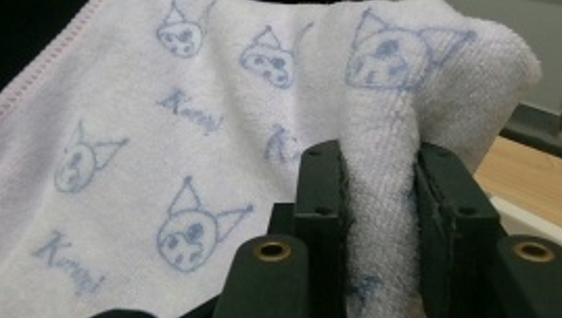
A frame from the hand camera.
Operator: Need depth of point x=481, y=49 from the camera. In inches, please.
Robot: 3.5 in
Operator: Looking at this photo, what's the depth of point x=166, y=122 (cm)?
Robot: 13.4 cm
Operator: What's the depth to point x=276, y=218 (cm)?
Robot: 8.5 cm
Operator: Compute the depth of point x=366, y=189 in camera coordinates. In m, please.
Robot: 0.089 m
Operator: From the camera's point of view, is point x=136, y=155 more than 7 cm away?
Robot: Yep
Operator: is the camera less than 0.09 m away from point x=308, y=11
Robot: Nope
